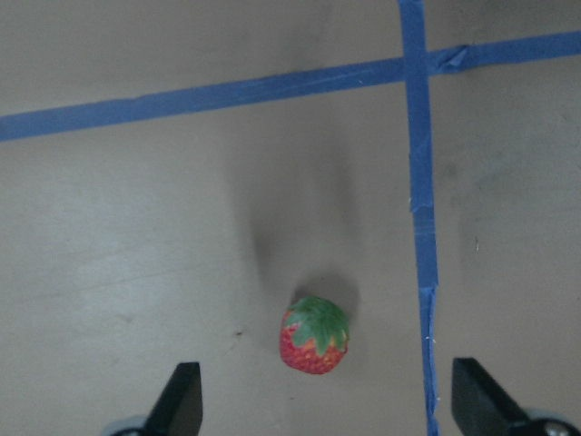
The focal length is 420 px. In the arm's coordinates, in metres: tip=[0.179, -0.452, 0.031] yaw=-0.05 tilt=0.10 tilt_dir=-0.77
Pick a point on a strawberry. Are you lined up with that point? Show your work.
Strawberry: pixel (315, 329)
Spot straight below the gripper: (319, 353)
Gap right in the image: about -0.001 m
Gap up in the image: about 0.009 m
Image right, in the arm's axes = (cos(yaw), sin(yaw)) = (cos(-0.05), sin(-0.05)) = (0.999, -0.050)
Image up, in the arm's axes = (-sin(yaw), cos(yaw)) = (0.050, 0.999)
Move = gap right * image right + gap up * image up = -0.001 * (0.999, -0.050) + 0.009 * (0.050, 0.999) = (-0.001, 0.009) m
Goal = tip + move = (0.179, -0.452) + (-0.001, 0.009) = (0.178, -0.443) m
Distance to move = sqrt((-0.001)^2 + 0.009^2) = 0.009 m
Lined up (within 0.02 m)? 0.009 < 0.02, so yes
